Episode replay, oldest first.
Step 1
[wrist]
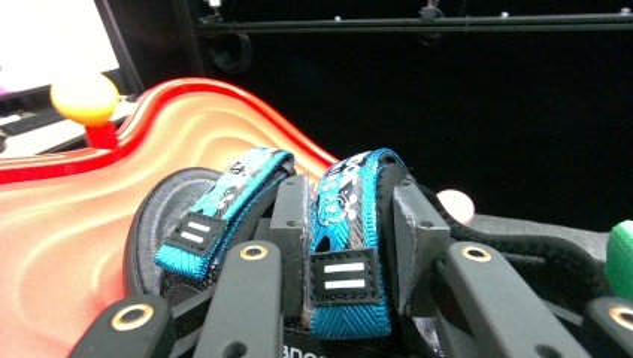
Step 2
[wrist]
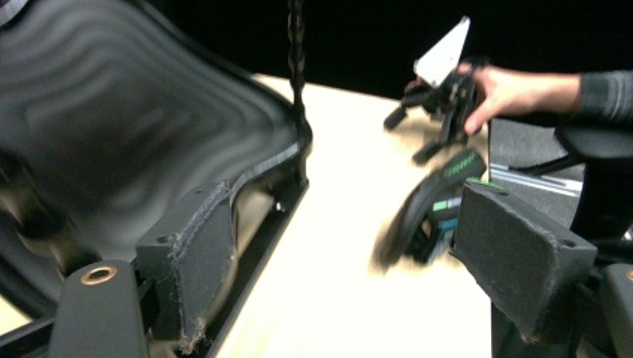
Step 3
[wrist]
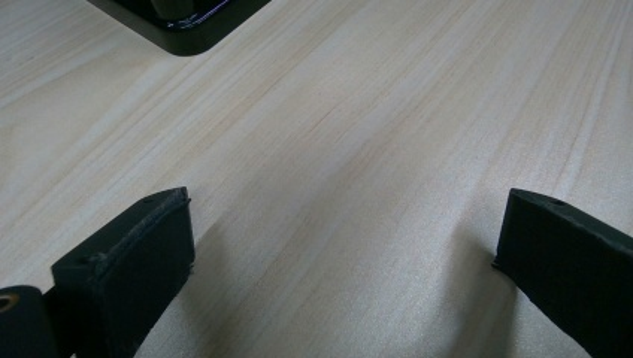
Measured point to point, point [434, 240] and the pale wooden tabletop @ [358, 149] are 4 centimetres apart.
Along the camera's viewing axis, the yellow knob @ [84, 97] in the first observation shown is 18 centimetres out.
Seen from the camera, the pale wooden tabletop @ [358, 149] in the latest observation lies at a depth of 12 centimetres.
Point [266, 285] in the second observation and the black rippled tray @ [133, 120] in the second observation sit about 20 centimetres from each other.
